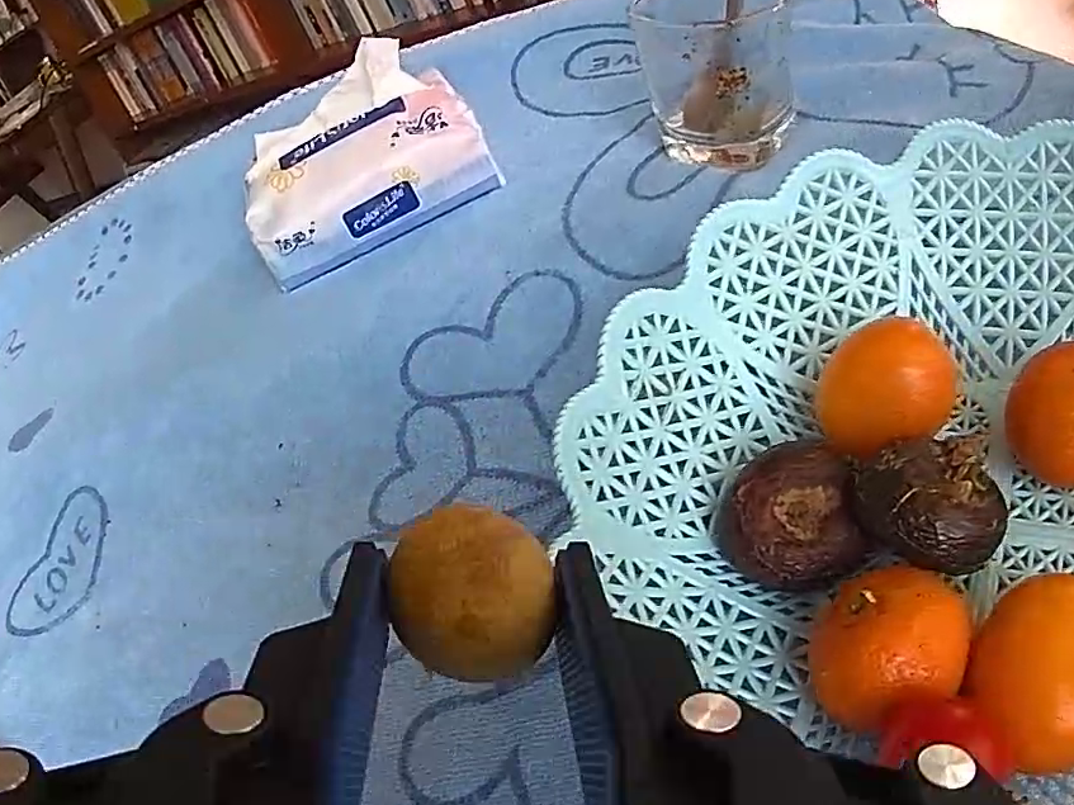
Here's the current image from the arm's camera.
Where in the image can you see the basket? -> (x=1044, y=228)
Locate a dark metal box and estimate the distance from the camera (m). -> Can't see any dark metal box.
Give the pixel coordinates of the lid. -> No lid visible.
